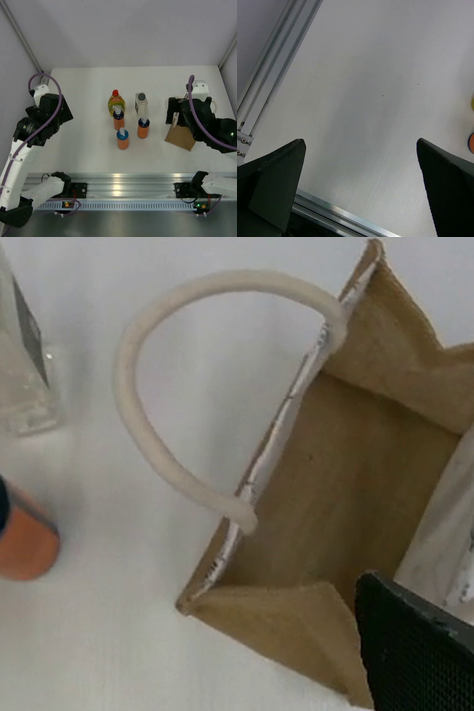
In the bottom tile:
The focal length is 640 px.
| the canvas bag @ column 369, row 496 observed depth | 0.475 meters |
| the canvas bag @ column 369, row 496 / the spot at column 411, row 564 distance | 0.067 meters |
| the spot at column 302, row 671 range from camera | 0.434 meters |
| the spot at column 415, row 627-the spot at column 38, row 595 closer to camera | the spot at column 415, row 627 |
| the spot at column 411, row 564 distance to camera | 0.426 meters |
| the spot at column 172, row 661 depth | 0.438 meters |
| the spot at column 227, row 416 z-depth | 0.489 meters |
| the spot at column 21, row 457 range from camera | 0.470 meters |
